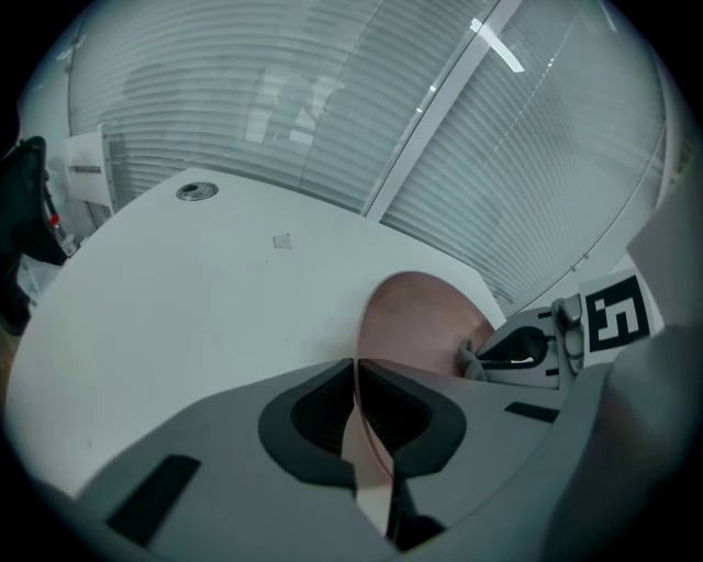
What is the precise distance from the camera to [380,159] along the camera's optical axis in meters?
0.26

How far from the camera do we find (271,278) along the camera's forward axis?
15.1cm

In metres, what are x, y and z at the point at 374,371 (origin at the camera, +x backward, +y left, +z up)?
(-0.088, -0.012, -0.053)

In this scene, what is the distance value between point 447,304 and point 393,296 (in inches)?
3.78

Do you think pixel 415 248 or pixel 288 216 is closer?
pixel 288 216

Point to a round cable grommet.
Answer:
(194,192)

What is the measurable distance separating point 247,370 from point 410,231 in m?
0.39

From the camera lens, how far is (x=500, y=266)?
452 millimetres

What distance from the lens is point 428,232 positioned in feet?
1.23

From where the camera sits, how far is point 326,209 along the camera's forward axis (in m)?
0.28

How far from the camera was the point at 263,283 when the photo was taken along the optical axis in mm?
143

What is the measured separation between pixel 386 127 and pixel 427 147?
8.5cm

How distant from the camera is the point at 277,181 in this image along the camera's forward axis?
28.5cm

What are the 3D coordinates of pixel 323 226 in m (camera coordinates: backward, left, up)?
(-0.238, 0.043, 0.080)

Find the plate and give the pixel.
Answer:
[424, 324]

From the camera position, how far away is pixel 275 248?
0.574ft

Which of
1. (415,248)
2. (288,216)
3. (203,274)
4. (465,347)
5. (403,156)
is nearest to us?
(203,274)

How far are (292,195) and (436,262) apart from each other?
309mm

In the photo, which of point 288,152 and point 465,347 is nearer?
point 465,347
